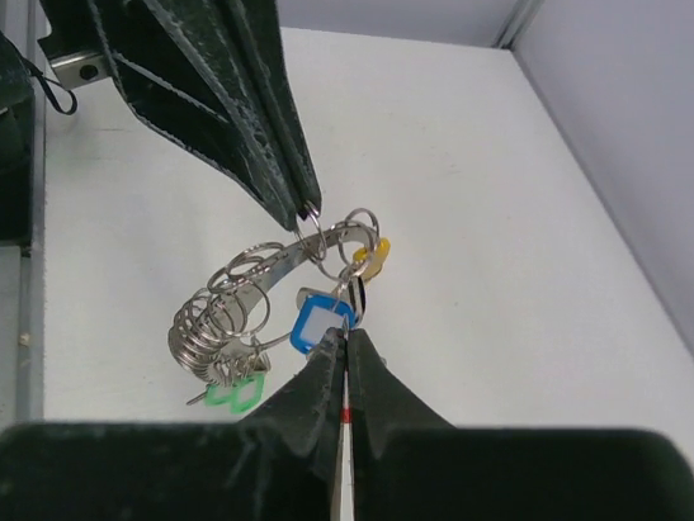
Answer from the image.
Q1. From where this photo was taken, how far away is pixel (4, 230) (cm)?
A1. It's 43.7 centimetres away.

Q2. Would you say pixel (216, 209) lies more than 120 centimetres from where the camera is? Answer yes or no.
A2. no

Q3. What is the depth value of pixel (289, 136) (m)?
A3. The depth is 0.148 metres.

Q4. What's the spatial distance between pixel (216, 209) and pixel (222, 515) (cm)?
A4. It's about 50.9 centimetres.

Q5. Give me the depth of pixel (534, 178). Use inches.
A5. Roughly 27.5 inches from the viewpoint.

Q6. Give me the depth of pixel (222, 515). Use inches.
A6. 1.2 inches.

